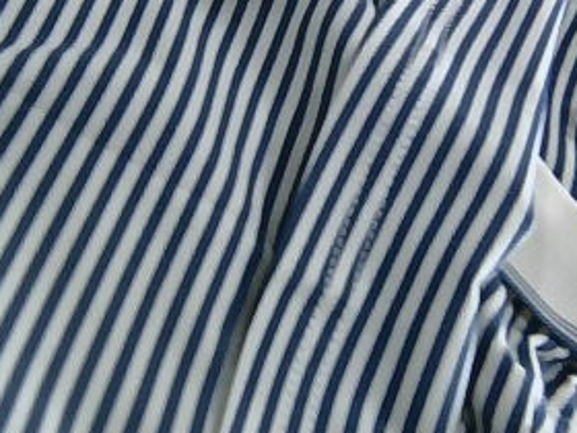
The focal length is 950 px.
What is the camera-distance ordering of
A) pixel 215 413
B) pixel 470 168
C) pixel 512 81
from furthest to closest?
1. pixel 512 81
2. pixel 470 168
3. pixel 215 413

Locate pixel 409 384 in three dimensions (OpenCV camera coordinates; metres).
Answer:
(0.027, 0.038, 0.220)

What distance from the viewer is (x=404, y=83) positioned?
0.248 meters

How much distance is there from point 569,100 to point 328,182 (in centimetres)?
10.8

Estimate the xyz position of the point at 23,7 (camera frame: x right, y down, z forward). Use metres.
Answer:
(-0.064, -0.051, 0.225)

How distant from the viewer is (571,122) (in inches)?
11.86

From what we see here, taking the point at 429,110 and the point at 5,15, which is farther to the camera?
the point at 429,110

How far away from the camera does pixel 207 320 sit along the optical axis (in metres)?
0.212

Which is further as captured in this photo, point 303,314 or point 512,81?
point 512,81

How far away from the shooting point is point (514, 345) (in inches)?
9.33

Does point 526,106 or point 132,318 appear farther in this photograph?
point 526,106

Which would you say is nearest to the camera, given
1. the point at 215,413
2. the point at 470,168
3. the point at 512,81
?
the point at 215,413

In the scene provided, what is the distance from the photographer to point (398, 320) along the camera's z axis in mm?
226

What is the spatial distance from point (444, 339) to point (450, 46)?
3.35 inches

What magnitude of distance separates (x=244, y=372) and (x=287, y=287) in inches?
0.93

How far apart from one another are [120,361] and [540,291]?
0.363 feet

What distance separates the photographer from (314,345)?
0.216 m

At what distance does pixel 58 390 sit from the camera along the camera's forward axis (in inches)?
7.43

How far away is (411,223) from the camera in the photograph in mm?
236

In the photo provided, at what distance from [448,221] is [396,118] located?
2.9cm

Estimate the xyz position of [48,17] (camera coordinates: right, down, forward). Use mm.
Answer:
(-59, -49, 227)

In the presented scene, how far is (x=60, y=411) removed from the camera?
18.7 centimetres

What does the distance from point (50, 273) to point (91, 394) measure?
2.7 cm
